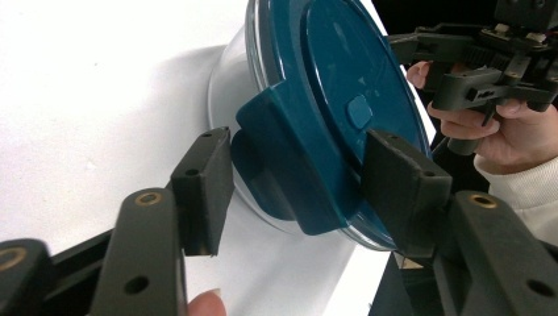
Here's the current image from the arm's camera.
Which sits in front relative to the camera, the spot at pixel (x=107, y=207) or the spot at pixel (x=496, y=138)? Going with the spot at pixel (x=107, y=207).
From where this photo was taken, how far away is the spot at pixel (x=219, y=169)? Its depth is about 83 millimeters.
Estimate the camera's range to the spot at pixel (x=236, y=274). The spot at pixel (x=236, y=274) sits about 134 millimeters away.
How far off is the spot at pixel (x=54, y=103) from whoever took this picture? Around 102 millimeters.
In this photo, does the spot at pixel (x=434, y=70) lie less than 100 millimeters from the point the shot was taken from? Answer yes or no. no
How much distance separates the camera from the spot at pixel (x=217, y=229)? Somewhere near 78 millimeters.
Compute the norm of the vector from the spot at pixel (x=496, y=138) to the spot at pixel (x=217, y=229). About 276 millimeters, straight-line.
